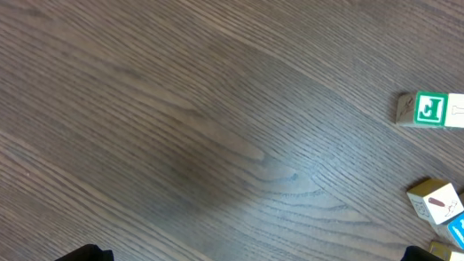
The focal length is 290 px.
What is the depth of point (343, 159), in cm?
29.7
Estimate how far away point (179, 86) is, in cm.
29.0
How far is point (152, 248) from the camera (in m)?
0.30
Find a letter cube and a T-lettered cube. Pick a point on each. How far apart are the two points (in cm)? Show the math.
Letter cube: at (428, 109), depth ≈ 26.3 cm
T-lettered cube: at (434, 198), depth ≈ 27.0 cm
Offset in the image plane ≈ 8.3 cm
Depth offset = 27.0 - 26.3 = 0.7 cm
Straight-line distance = √(offset in the image plane² + depth offset²) = √(8.3² + 0.7²) = 8.3 cm
